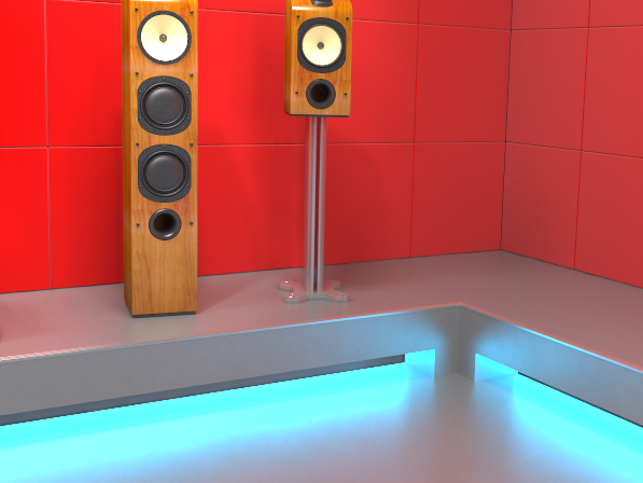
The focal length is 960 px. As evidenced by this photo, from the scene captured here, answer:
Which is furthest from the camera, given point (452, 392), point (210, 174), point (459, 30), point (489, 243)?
point (489, 243)

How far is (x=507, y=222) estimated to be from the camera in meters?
4.31

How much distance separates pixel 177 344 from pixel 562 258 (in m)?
1.86

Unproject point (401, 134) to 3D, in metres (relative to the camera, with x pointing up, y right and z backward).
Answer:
(0.45, 0.34, -4.02)

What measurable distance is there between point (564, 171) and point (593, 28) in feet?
1.98

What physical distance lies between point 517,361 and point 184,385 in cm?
105

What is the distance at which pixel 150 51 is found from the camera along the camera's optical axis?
295cm

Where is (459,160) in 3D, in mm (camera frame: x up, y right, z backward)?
(360, 609, -4183)

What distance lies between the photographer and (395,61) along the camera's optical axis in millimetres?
3949

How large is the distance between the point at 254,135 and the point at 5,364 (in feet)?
4.68

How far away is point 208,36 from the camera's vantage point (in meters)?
3.56

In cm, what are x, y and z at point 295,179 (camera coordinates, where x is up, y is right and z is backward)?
(25, -10, -383)

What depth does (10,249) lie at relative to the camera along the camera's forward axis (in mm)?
3369

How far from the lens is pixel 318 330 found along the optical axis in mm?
3067

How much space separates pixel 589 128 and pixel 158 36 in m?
1.80

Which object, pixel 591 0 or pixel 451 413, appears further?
pixel 591 0

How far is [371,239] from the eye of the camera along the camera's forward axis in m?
4.04

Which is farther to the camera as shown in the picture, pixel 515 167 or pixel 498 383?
pixel 515 167

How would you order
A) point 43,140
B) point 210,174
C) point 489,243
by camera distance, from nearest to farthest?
point 43,140
point 210,174
point 489,243

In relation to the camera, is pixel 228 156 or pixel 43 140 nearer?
pixel 43 140

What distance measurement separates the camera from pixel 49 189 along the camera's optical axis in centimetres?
340

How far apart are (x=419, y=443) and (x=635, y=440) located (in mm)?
640

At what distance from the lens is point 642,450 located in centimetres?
267
